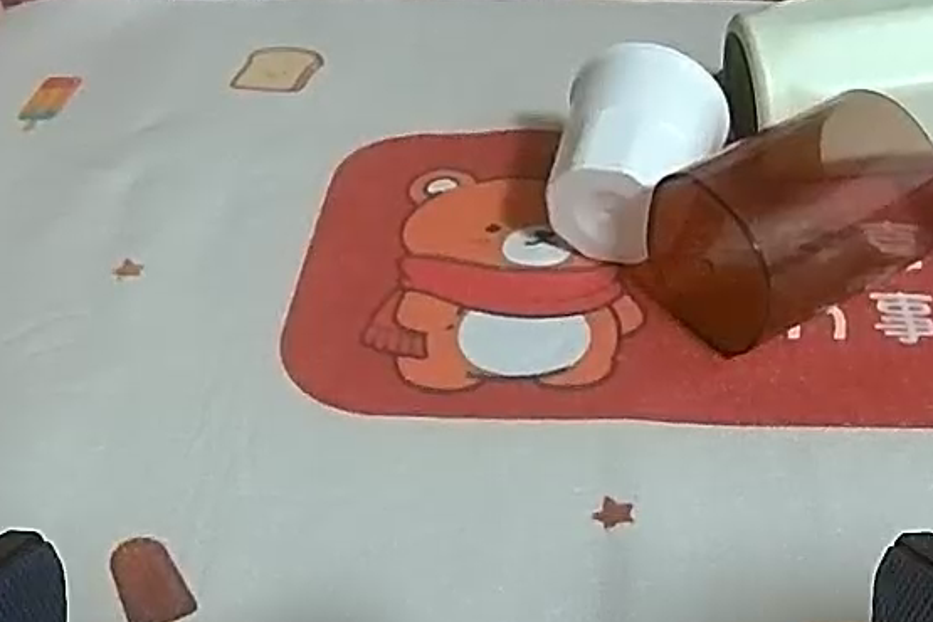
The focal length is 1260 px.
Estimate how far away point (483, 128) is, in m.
0.544
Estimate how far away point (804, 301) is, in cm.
41.3
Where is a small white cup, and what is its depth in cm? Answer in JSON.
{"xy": [644, 111], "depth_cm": 44.8}
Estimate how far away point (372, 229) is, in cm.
48.6
